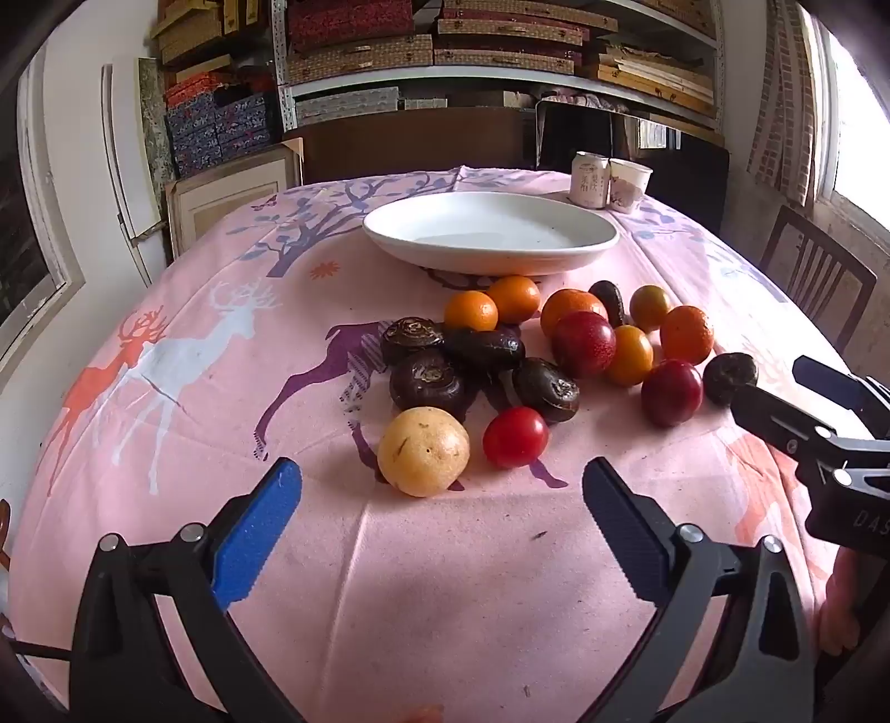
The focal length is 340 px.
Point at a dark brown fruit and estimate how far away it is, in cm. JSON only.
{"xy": [542, 385], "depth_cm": 17.2}
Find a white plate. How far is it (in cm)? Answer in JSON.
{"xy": [474, 232], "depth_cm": 36.7}
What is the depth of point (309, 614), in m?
0.108
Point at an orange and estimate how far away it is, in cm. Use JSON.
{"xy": [687, 332], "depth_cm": 19.4}
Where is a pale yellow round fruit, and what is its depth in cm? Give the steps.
Pixel: (424, 445)
Opposite edges: (390, 483), (455, 419)
Size in pixels = sqrt((455 - 390)**2 + (483 - 419)**2) = 91 px
Real size ~ 4.2 cm
Distance = focal length * real size / size in pixels = 340 * 4.2 / 91 = 15.7 cm
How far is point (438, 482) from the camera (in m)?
0.144
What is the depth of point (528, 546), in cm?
13.1
